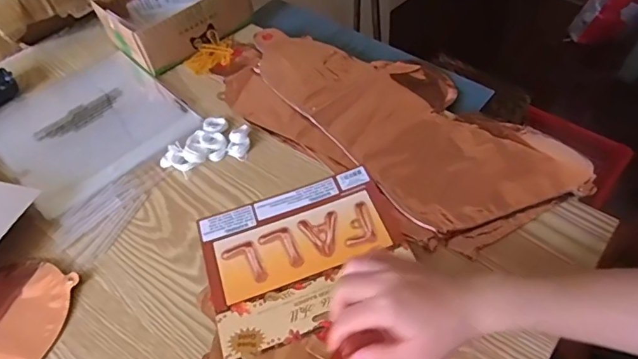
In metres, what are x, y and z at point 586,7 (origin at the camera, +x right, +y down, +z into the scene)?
(1.021, -0.654, 1.807)

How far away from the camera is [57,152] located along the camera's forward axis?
1.932 feet

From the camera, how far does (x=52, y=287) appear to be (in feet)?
1.556

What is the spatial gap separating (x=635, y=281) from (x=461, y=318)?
141 mm

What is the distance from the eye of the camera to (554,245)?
464 millimetres

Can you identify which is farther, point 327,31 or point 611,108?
point 611,108

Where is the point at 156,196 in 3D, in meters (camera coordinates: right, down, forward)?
(-0.181, 0.019, 0.542)

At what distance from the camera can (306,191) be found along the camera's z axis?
1.735ft

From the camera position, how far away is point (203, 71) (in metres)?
0.668

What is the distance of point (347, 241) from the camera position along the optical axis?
48.0cm

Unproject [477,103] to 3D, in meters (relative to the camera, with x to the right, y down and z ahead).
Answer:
(0.205, -0.098, 0.618)

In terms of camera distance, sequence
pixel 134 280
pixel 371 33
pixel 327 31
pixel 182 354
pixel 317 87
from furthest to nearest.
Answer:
pixel 371 33, pixel 327 31, pixel 317 87, pixel 134 280, pixel 182 354

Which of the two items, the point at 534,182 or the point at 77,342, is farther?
the point at 534,182

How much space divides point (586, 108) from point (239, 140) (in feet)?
6.144

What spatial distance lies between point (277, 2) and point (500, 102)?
47.1 centimetres

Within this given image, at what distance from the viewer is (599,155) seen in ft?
2.826

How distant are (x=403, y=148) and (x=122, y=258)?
1.059 ft

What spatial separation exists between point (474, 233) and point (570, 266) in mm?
91

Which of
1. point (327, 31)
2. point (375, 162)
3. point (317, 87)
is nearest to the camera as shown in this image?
point (375, 162)

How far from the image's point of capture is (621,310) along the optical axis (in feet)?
1.142

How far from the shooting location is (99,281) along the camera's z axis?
0.480 m

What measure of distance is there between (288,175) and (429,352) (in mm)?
264

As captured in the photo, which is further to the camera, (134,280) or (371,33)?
(371,33)
